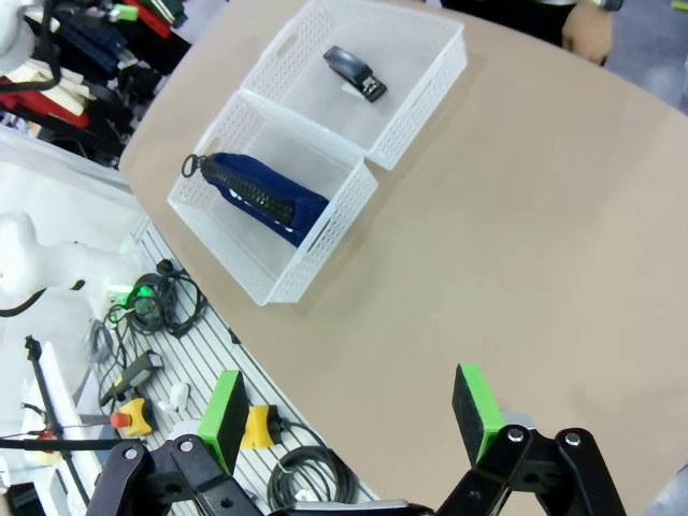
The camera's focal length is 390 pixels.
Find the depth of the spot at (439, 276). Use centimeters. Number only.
43.5
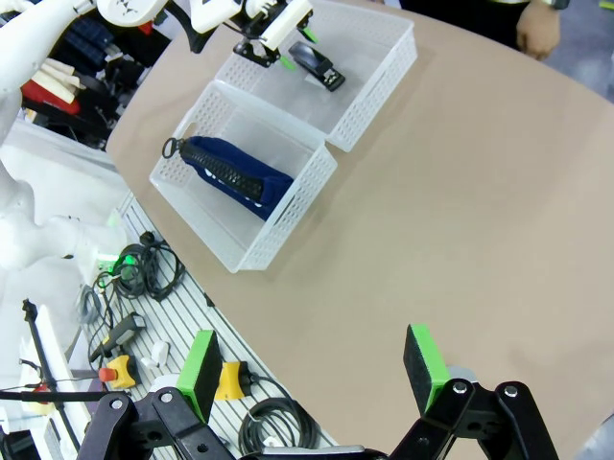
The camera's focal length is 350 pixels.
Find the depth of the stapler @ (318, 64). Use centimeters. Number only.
50.1
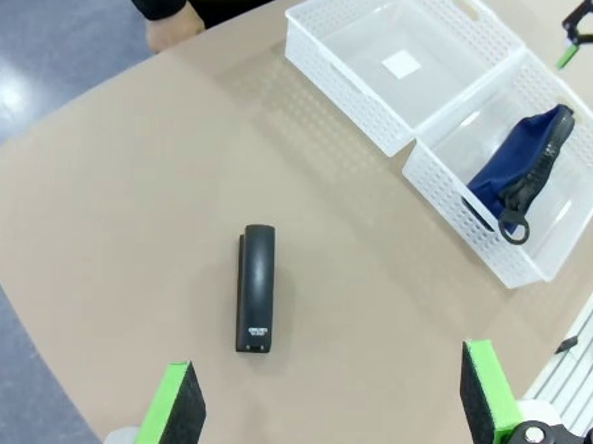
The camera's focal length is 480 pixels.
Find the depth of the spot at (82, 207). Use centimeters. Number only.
46.7
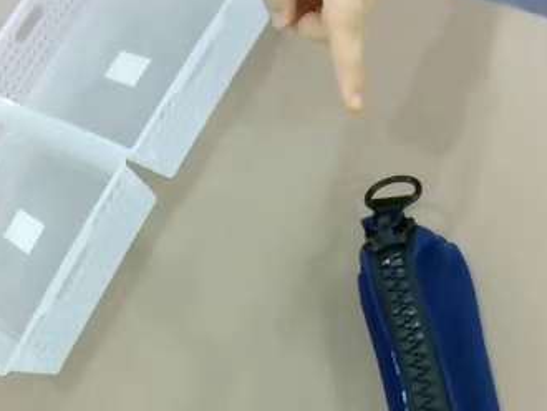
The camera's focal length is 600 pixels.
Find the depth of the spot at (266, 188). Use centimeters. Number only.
51.7
